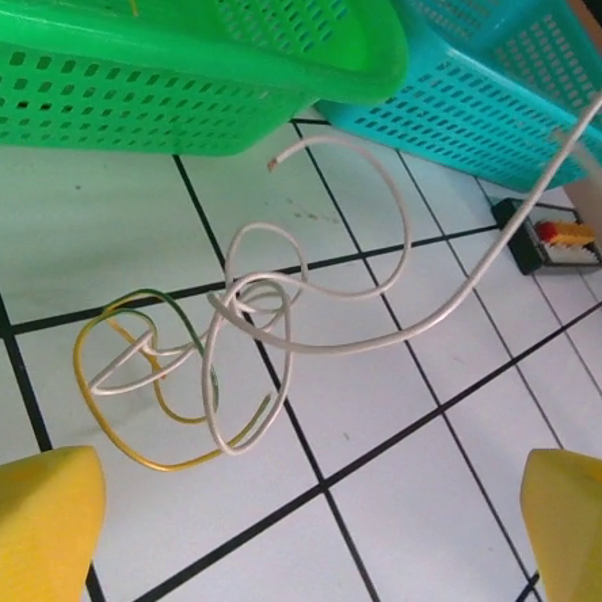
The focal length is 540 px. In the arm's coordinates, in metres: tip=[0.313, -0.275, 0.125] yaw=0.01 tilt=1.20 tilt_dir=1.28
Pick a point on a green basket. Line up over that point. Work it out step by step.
Green basket: pixel (217, 96)
Where the gripper would land: (91, 559)
Gap right in the image ≈ -0.010 m (measured in the arm's xy plane; from this camera angle, the point appears right of the landing spot)
Gap up in the image ≈ 0.154 m
Image right, in the arm's axes = (cos(yaw), sin(yaw)) = (cos(0.01), sin(0.01)) = (1.000, 0.010)
Image up, in the arm's axes = (-sin(yaw), cos(yaw)) = (-0.010, 1.000)
Move = gap right · image right + gap up · image up = -0.010 · (1.000, 0.010) + 0.154 · (-0.010, 1.000) = (-0.012, 0.154) m
New position = tip + move = (0.313, -0.275) + (-0.012, 0.154) = (0.301, -0.121) m
Length of the move = √((-0.012)² + 0.154²) = 0.154 m
Lined up to begin with (within 0.02 m)? 0.154 ≥ 0.02, so no
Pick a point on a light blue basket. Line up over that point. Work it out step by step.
Light blue basket: pixel (471, 101)
Where the gripper would land: (91, 559)
Gap right in the image ≈ 0.151 m
Gap up in the image ≈ 0.268 m
Image right, in the arm's axes = (cos(yaw), sin(yaw)) = (cos(0.01), sin(0.01)) = (1.000, 0.010)
Image up, in the arm's axes = (-sin(yaw), cos(yaw)) = (-0.010, 1.000)
Move = gap right · image right + gap up · image up = 0.151 · (1.000, 0.010) + 0.268 · (-0.010, 1.000) = (0.148, 0.270) m
New position = tip + move = (0.313, -0.275) + (0.148, 0.270) = (0.461, -0.005) m
Length of the move = √(0.148² + 0.270²) = 0.308 m
Lined up to begin with (within 0.02 m)? 0.308 ≥ 0.02, so no
